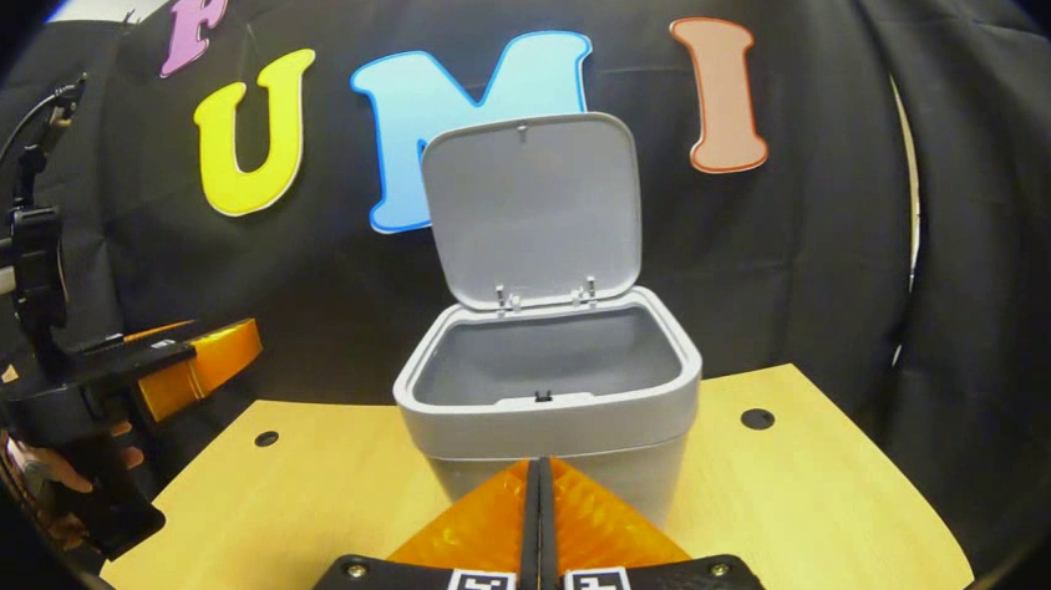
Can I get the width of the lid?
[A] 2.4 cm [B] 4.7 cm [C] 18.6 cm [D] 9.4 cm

[C]

